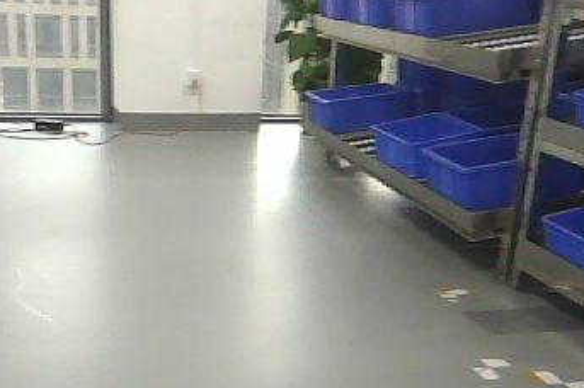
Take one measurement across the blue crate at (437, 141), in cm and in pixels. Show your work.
Actual size ≈ 42.2 cm
Edge pixels: (377, 154), (483, 132)
Size in pixels = √((483 - 377)² + (154 - 132)²) = 108 px
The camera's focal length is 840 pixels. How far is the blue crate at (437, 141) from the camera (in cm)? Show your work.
Depth = focal length × actual size / size in pixels = 840 × 42.2 / 108 = 328.2 cm
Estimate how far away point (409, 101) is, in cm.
422.3
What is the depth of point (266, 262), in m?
2.90
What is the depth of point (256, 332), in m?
2.32
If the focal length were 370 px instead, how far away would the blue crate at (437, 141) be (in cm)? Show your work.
Depth = focal length × actual size / size in pixels = 370 × 42.2 / 108 = 144.6 cm
